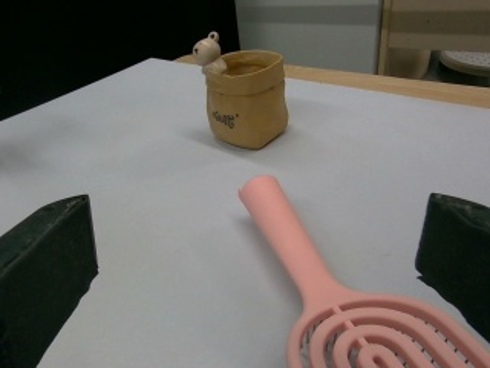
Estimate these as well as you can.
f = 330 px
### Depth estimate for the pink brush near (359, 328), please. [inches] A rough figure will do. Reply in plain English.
The estimated depth of the pink brush near (359, 328) from the camera is 6 in.

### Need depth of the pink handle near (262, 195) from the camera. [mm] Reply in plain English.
The range from the camera to the pink handle near (262, 195) is 220 mm.

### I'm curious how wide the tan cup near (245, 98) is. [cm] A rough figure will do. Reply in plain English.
The breadth of the tan cup near (245, 98) is about 7 cm.

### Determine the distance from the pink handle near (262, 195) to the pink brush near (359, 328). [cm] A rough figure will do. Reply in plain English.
The estimated distance from the pink brush near (359, 328) to the pink handle near (262, 195) is 10 cm.

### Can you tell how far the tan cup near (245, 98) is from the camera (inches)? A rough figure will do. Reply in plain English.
The distance from the camera to the tan cup near (245, 98) is 12 in.

